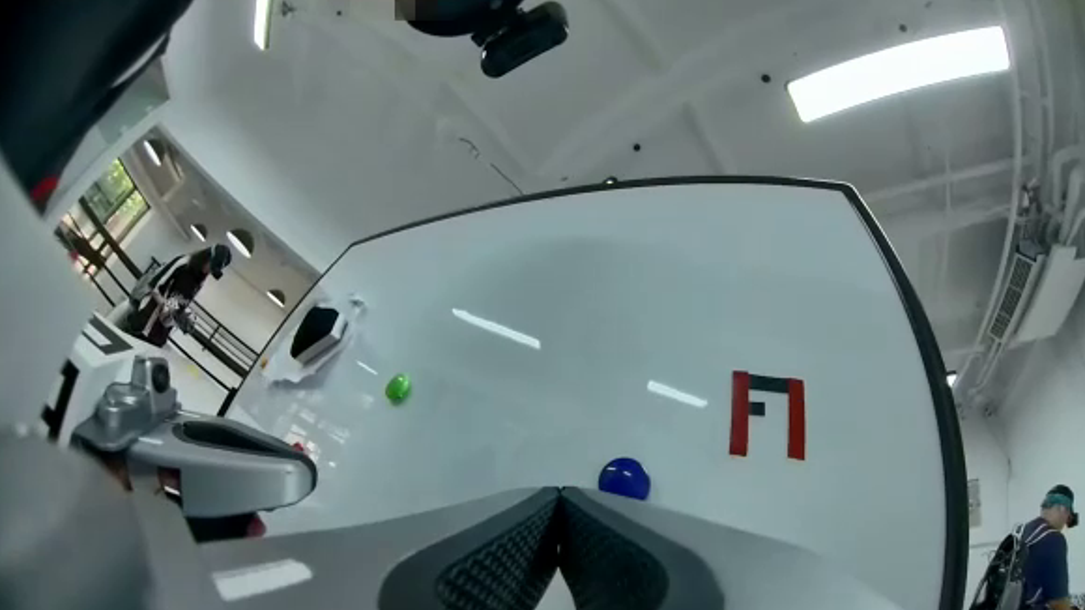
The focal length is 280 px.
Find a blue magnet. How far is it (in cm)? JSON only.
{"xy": [623, 478], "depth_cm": 15.2}
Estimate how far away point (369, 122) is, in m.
2.155
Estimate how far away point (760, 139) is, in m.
1.495
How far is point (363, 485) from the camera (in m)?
0.213
